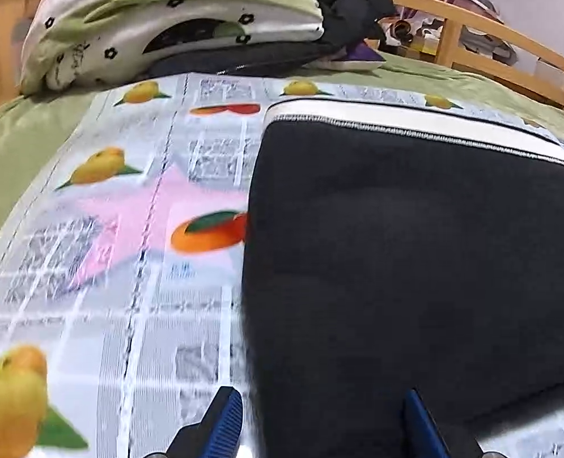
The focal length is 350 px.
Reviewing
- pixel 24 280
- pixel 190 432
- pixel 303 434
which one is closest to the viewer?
pixel 190 432

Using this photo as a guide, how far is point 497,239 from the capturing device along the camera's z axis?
180 mm

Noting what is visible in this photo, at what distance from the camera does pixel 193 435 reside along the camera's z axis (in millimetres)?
82

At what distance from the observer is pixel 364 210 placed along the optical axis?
193mm

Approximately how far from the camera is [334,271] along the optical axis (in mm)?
157

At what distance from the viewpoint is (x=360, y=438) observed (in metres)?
0.102

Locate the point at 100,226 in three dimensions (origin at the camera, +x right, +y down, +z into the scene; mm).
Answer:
(-130, -8, 227)

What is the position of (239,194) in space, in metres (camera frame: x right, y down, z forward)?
(-0.032, -0.026, 0.264)

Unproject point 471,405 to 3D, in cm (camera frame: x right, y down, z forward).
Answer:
(7.5, 6.7, 11.0)

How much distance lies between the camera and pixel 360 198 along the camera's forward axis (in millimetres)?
203

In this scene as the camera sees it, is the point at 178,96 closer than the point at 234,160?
No

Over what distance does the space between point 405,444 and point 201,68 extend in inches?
23.78

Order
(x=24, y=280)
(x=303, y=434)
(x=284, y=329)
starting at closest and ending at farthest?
(x=303, y=434) → (x=284, y=329) → (x=24, y=280)

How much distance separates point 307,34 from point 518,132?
1.526 feet

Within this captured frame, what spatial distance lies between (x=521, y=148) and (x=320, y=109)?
191mm

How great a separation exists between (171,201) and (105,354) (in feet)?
0.442

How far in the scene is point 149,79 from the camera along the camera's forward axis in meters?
0.548

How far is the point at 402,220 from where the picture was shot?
18.7cm

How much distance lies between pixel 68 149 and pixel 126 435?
34.5cm

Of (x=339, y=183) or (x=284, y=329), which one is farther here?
(x=339, y=183)

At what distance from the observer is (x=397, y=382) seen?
0.117 meters

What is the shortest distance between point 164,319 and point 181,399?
0.045 meters

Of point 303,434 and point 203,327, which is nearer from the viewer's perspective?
point 303,434
